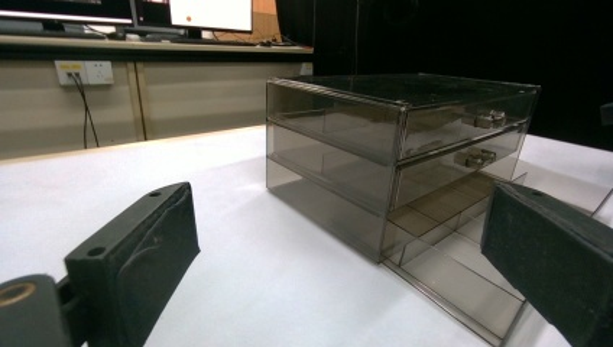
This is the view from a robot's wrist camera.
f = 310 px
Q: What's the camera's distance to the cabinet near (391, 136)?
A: 18.0 centimeters.
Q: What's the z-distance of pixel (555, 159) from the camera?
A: 42.5 centimeters.
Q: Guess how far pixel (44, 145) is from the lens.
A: 101.6 centimeters.
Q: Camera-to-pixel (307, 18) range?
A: 134.3 centimeters.
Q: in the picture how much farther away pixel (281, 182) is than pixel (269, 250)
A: 5.8 centimeters.
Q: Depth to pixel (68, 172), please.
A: 29.9 centimeters.
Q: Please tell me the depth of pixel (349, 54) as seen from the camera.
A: 121.2 centimeters.
